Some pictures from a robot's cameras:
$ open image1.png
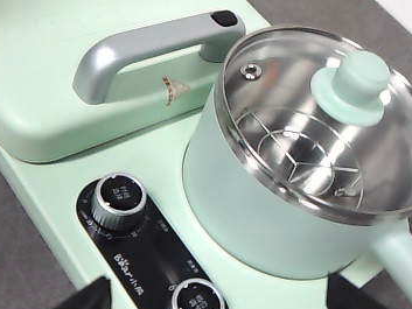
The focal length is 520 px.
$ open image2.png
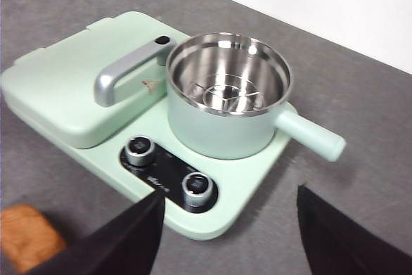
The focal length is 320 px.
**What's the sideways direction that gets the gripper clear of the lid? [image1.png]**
left

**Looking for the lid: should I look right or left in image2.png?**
left

